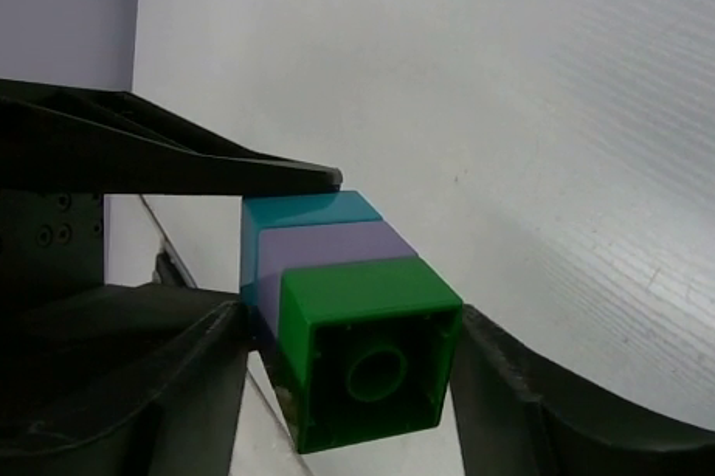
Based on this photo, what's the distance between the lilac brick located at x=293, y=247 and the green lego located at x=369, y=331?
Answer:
About 2.7 centimetres apart.
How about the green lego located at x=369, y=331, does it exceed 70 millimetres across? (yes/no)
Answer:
no
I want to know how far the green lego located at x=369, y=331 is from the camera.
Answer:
11.7 centimetres or so.
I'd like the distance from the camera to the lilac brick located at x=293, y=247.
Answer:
Roughly 13.1 centimetres from the viewpoint.
